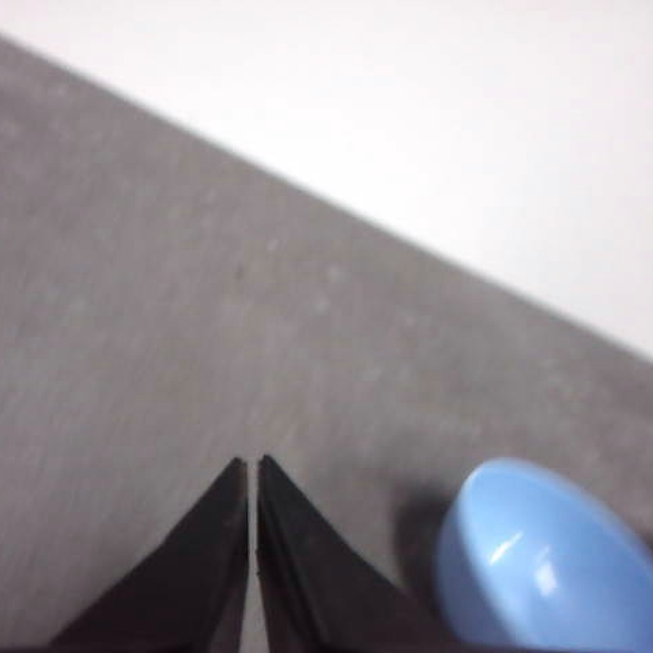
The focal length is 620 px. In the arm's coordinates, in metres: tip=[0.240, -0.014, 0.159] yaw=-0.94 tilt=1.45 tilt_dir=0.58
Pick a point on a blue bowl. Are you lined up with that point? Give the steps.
Blue bowl: pixel (550, 563)
Going straight down, the gripper lands: below the picture
Offset right in the picture: about 0.226 m
Offset up in the picture: about 0.145 m
Picture right, in the arm's axes = (cos(yaw), sin(yaw)) = (cos(-0.94), sin(-0.94)) = (0.590, -0.808)
Picture up, in the arm's axes = (-sin(yaw), cos(yaw)) = (0.808, 0.590)
Move = offset right * picture right + offset up * picture up = 0.226 * (0.590, -0.808) + 0.145 * (0.808, 0.590) = (0.251, -0.097) m
New position = tip + move = (0.240, -0.014) + (0.251, -0.097) = (0.491, -0.111) m
Length of the move = sqrt(0.251^2 + (-0.097)^2) = 0.269 m
Lined up (within 0.02 m)? 0.269 >= 0.02, so no
